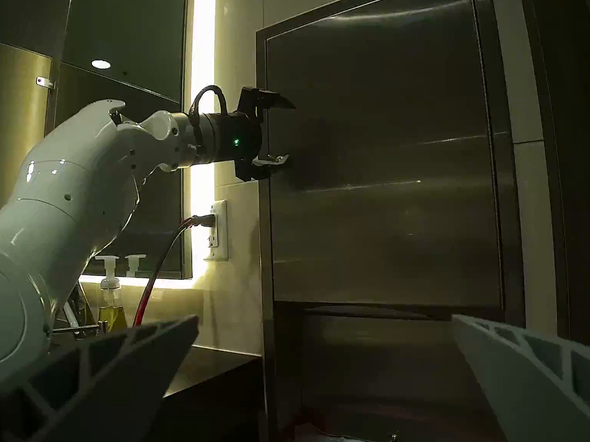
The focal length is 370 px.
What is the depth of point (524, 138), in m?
0.483
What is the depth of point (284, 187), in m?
0.668
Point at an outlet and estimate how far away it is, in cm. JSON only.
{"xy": [218, 235], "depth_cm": 73.3}
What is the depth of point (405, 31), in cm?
56.8
